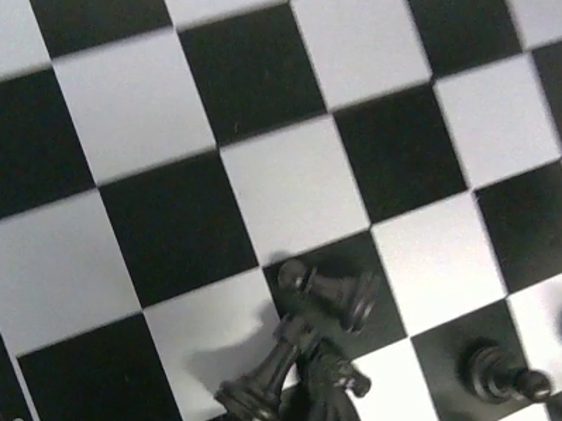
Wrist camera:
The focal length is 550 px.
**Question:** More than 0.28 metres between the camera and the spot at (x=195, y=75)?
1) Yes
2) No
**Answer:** 2

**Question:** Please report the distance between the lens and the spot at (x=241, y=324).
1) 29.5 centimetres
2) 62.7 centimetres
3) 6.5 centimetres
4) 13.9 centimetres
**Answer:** 4

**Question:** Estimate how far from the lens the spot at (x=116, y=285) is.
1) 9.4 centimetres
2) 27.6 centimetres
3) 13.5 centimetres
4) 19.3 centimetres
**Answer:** 3

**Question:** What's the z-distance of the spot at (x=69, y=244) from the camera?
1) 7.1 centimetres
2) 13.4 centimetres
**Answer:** 2

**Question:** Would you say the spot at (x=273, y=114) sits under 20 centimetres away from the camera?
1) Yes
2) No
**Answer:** 1

